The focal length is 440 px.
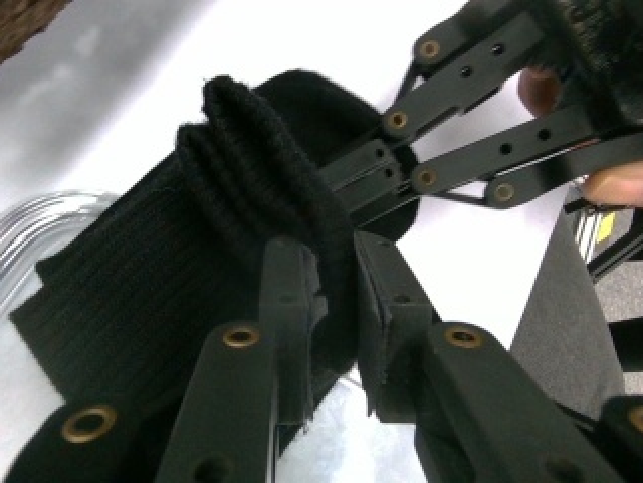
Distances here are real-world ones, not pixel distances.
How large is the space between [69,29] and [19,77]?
0.079 ft

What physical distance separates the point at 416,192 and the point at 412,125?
20 millimetres

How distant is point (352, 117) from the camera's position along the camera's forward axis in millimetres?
148

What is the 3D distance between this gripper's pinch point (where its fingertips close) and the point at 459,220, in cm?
11.1

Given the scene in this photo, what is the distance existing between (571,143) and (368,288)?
0.08 m

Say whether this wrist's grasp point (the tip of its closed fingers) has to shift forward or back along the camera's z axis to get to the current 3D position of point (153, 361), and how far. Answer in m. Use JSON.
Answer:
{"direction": "back", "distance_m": 0.023}

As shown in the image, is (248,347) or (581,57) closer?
(248,347)

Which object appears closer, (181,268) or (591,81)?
(181,268)

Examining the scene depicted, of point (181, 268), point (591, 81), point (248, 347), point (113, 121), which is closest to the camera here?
point (248, 347)

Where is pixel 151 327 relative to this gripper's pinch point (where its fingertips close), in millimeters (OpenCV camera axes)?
(-37, 11, -22)

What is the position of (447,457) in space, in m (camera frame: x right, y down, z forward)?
(0.019, 0.032, 0.067)

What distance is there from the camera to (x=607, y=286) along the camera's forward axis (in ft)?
4.23

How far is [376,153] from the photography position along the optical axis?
0.442 feet

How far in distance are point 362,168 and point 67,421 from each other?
0.10 metres

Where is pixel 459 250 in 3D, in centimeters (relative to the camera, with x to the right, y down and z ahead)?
(6.1, 0.4, 20.2)

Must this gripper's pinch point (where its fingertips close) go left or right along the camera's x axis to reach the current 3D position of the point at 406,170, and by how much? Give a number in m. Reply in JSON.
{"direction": "right", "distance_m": 0.027}

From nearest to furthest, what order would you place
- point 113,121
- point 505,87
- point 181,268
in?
point 181,268 → point 113,121 → point 505,87

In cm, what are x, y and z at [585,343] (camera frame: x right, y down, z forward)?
(19.6, 7.6, 34.0)

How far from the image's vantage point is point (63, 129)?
0.13 metres

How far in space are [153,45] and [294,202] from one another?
0.10 metres

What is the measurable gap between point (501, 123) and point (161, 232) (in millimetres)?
190

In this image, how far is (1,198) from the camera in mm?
122

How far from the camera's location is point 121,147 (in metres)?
0.14

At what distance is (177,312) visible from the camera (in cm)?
9.5

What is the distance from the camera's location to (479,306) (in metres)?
0.20

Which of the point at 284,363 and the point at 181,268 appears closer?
the point at 284,363

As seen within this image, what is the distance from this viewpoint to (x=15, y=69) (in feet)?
0.42
